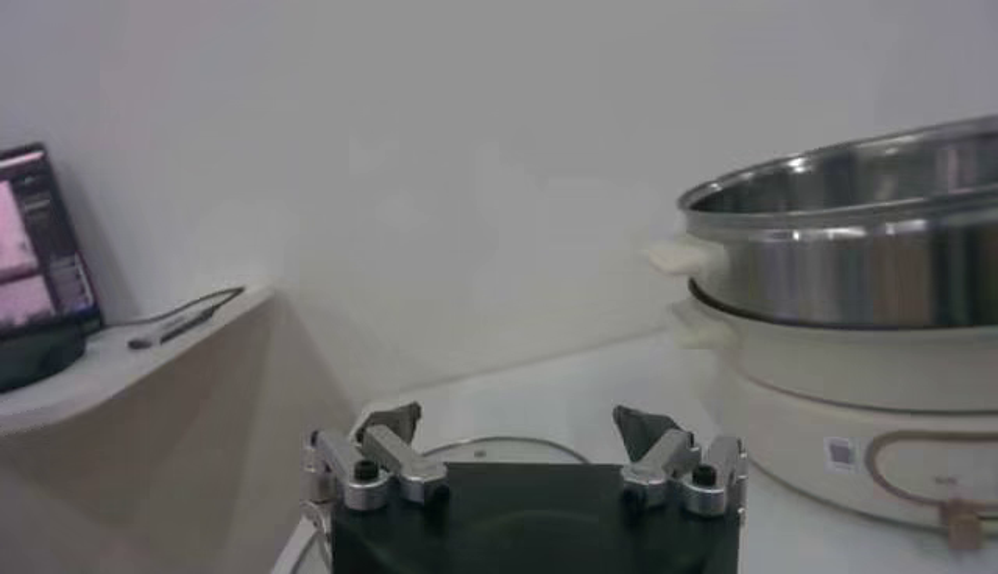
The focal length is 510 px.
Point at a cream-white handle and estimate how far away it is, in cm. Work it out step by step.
Pixel: (697, 331)
Opposite edges: (685, 348), (706, 316)
Size in the image = sqrt((706 - 685)**2 + (348 - 316)**2) = 38 px
True size ~ 3.2 cm
Distance from the camera = focal length * true size / size in the image = 510 * 3.2 / 38 = 42.9 cm
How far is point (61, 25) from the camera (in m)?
0.65
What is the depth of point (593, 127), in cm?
65.7
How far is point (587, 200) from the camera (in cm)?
68.0
